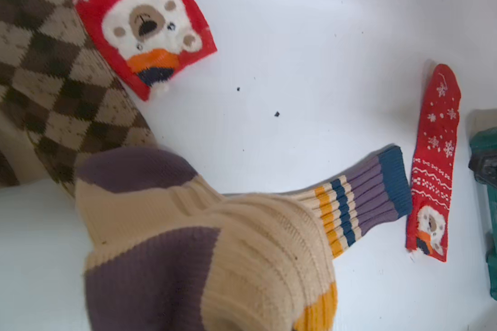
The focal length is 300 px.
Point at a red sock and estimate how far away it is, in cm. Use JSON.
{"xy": [440, 108], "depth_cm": 40.9}
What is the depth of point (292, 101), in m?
0.288
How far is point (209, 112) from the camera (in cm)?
24.4
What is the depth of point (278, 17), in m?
0.286
